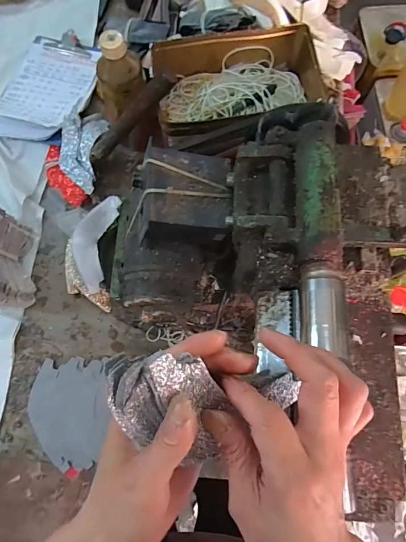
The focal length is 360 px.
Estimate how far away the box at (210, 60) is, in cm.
52.9
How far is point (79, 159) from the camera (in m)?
0.562
